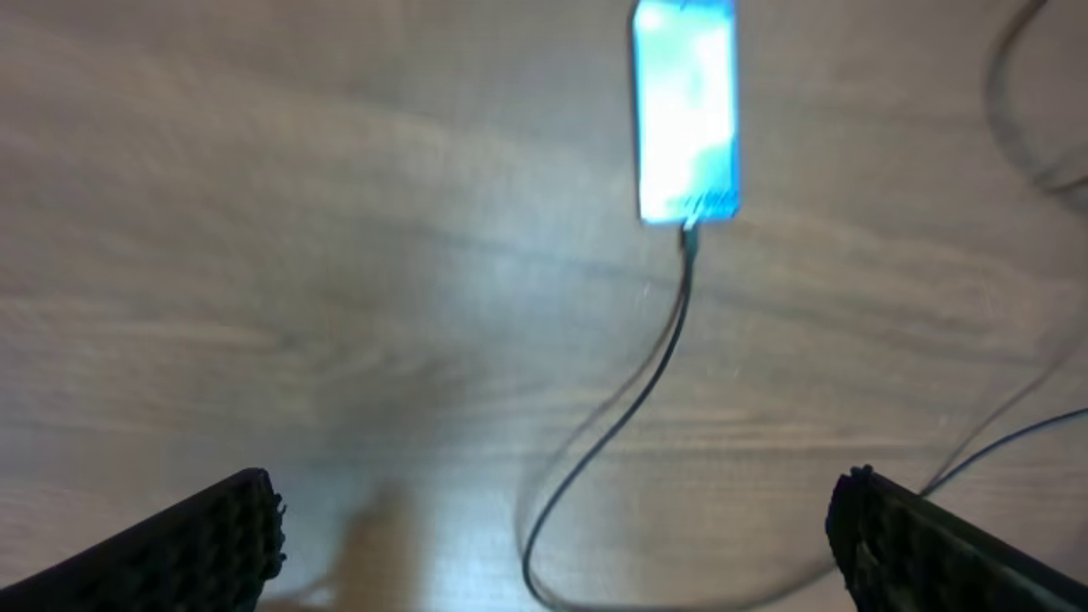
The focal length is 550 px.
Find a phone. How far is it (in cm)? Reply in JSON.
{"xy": [682, 28], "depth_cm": 39.6}
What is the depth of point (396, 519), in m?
0.39
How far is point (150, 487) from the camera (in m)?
0.36
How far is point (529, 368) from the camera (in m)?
0.40
